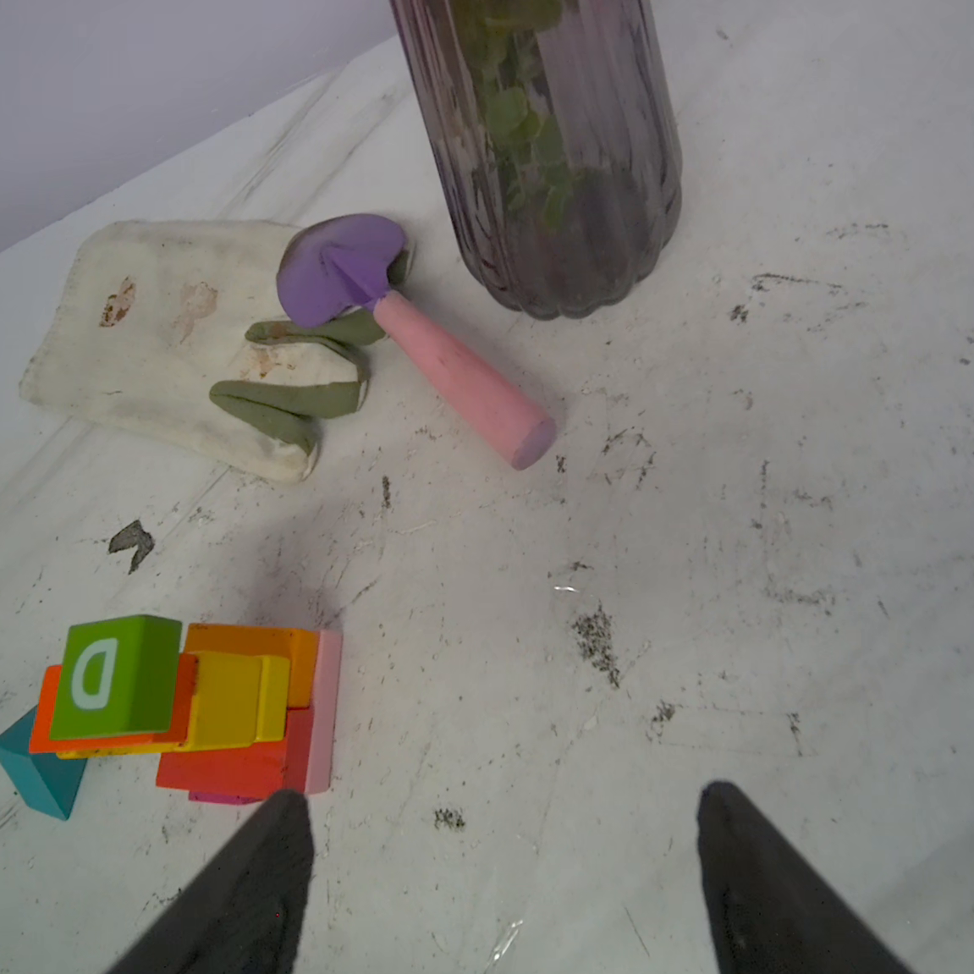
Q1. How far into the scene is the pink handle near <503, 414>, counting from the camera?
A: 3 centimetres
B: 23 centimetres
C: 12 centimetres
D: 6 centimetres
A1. B: 23 centimetres

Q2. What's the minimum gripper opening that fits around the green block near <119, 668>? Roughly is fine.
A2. 3 centimetres.

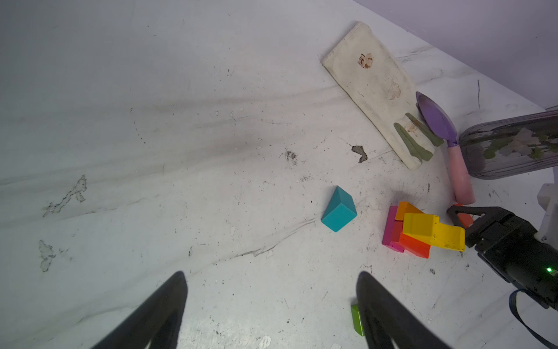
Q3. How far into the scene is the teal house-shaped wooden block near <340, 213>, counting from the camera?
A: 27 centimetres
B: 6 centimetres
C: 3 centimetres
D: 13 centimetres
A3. A: 27 centimetres

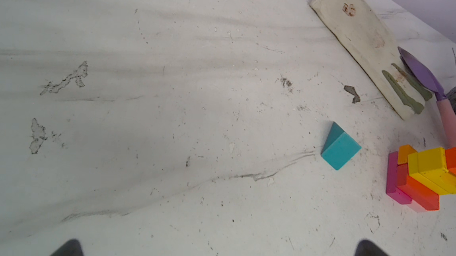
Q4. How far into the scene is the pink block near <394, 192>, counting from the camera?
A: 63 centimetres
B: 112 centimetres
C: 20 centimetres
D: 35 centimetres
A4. D: 35 centimetres

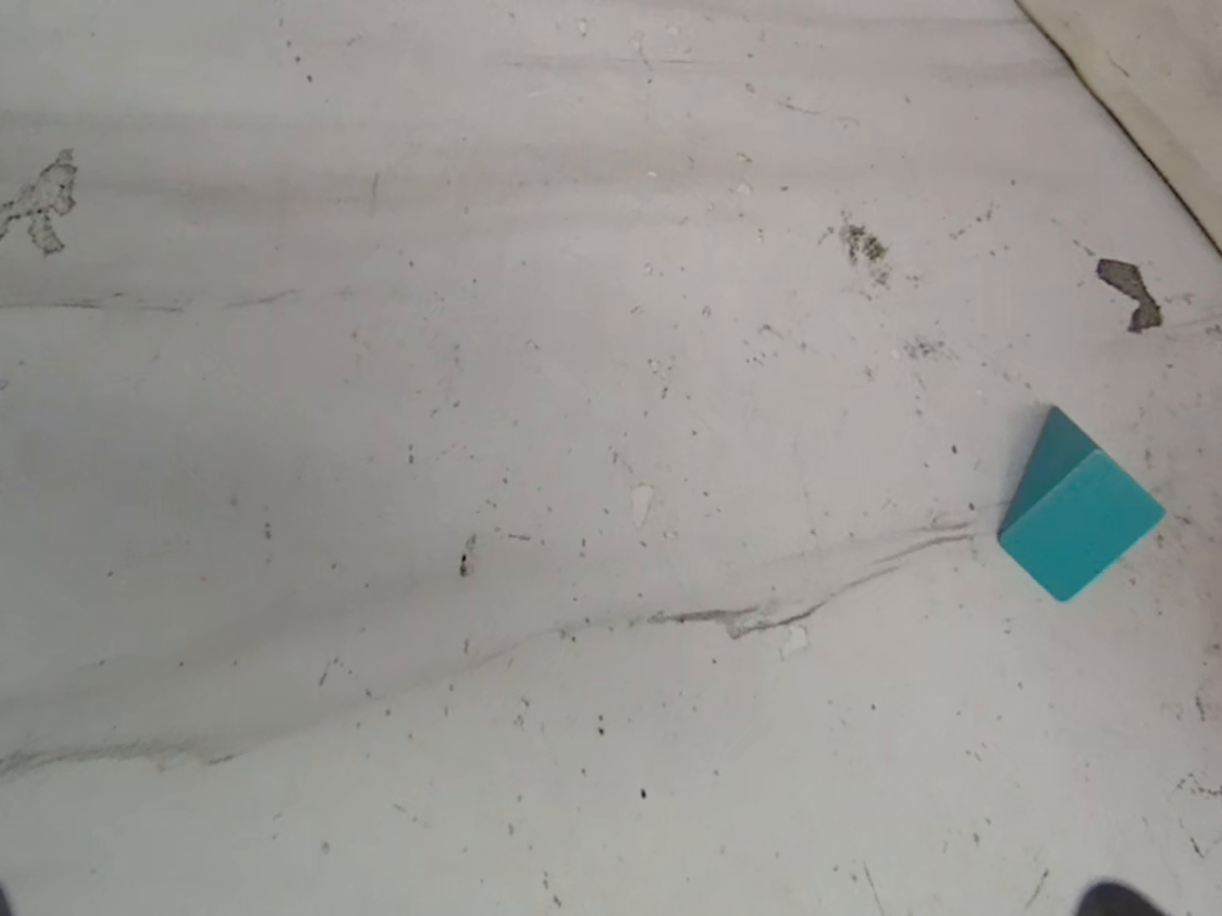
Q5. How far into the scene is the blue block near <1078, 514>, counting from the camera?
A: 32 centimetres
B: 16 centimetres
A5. A: 32 centimetres

